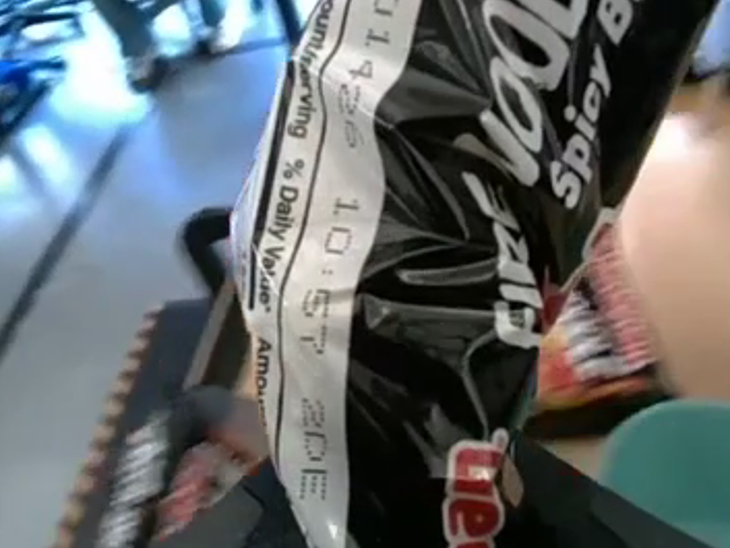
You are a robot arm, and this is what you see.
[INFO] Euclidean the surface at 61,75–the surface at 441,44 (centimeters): 342
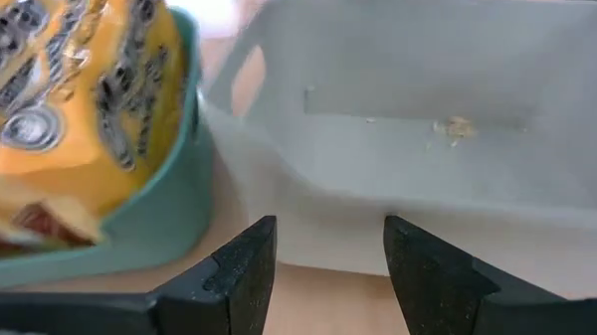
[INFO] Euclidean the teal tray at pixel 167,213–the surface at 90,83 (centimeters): 6
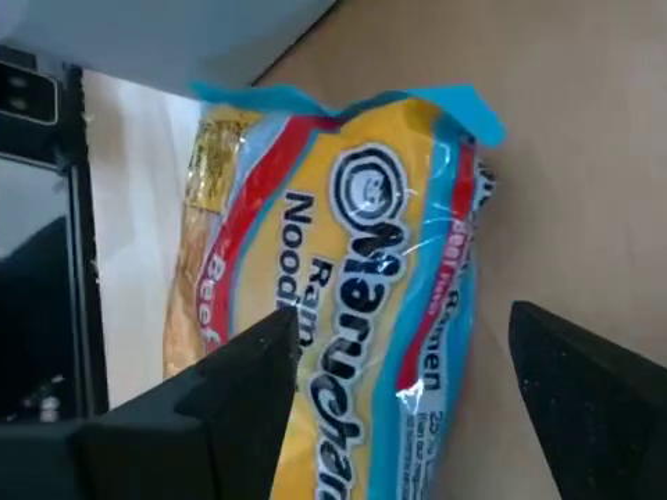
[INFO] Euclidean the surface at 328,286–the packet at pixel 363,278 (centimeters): 1
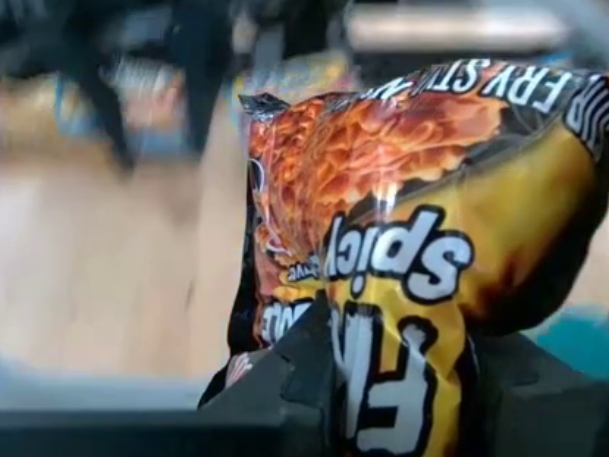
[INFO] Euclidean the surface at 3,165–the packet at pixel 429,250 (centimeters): 52
